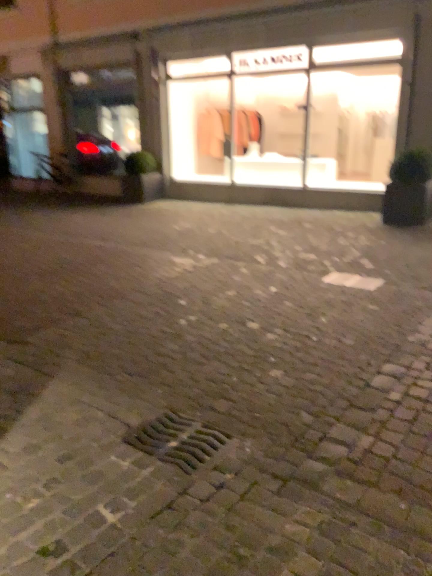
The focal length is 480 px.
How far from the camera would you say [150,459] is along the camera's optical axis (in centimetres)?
220

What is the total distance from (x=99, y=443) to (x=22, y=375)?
0.95 metres

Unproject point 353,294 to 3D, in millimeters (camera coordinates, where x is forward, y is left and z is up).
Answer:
(4121, -1180, -112)

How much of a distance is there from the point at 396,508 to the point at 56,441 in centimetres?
153

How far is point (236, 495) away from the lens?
196 cm

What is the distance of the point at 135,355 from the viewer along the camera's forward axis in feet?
10.5

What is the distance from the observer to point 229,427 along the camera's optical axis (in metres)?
2.43

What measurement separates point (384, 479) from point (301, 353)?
116cm

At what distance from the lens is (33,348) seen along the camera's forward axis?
131 inches

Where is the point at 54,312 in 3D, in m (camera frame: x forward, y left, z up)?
(3.93, 1.31, -0.25)

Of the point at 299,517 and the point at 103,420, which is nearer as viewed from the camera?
the point at 299,517

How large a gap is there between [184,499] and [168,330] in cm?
169

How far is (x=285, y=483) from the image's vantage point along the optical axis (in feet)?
6.63

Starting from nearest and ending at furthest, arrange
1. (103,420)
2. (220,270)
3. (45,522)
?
(45,522) < (103,420) < (220,270)

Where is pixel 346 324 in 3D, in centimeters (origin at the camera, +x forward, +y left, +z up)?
(353, -96, -31)

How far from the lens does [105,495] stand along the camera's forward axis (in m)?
1.96

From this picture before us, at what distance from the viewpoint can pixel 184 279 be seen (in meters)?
4.65

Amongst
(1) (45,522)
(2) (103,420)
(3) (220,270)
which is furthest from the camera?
(3) (220,270)

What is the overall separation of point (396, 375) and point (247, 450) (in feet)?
3.55

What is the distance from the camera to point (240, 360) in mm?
3072

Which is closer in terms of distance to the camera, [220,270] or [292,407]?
[292,407]

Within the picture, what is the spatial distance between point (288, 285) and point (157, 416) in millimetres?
2176
